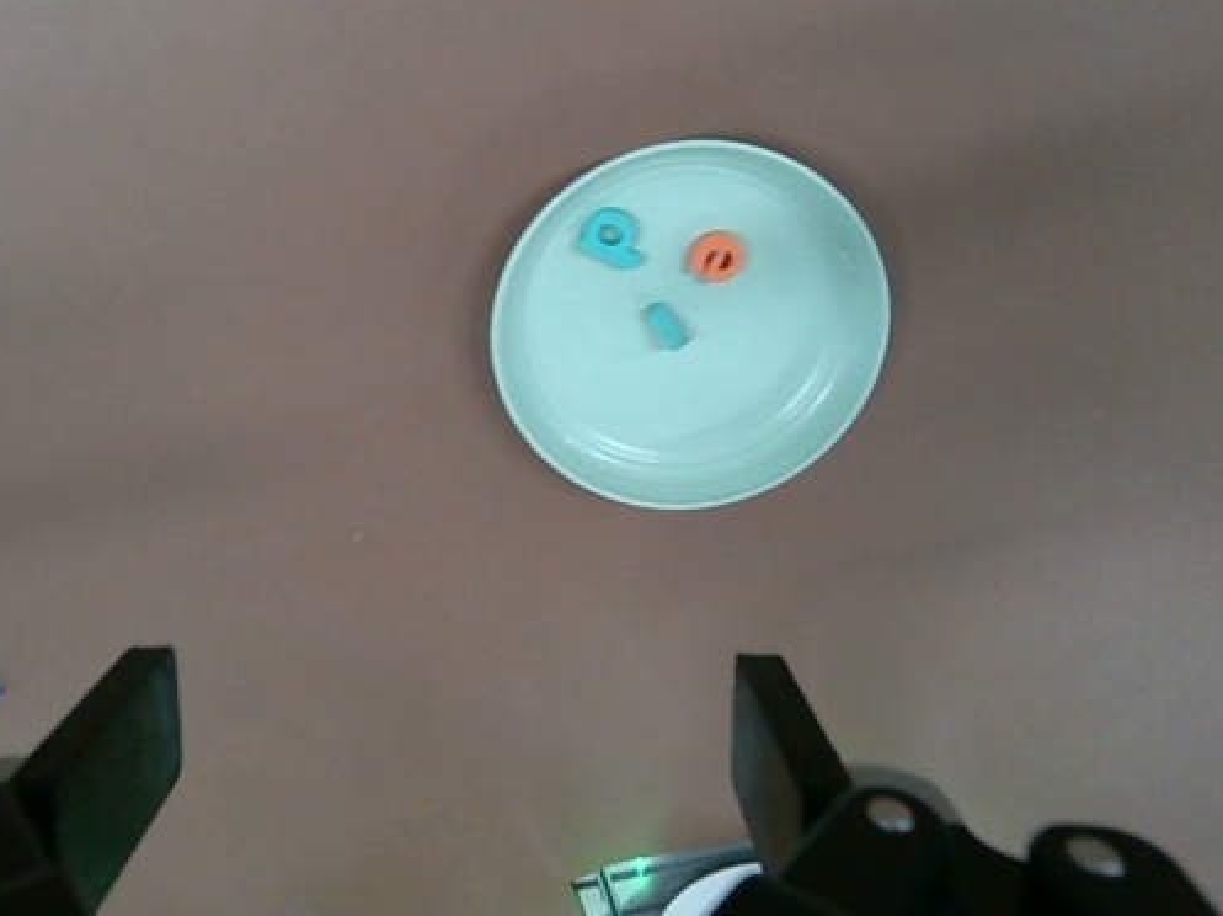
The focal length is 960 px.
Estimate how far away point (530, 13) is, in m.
0.439
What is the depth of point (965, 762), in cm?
61.8
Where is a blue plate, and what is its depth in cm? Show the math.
Position in the image: (677, 387)
Opposite edges: (493, 325), (889, 325)
Span in pixels = 889 - 493 = 396 px
Physical span ≈ 19.7 cm
Distance from the camera = focal length · physical span / span in pixels = 960 · 19.7 / 396 = 47.8 cm
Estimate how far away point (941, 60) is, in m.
0.450
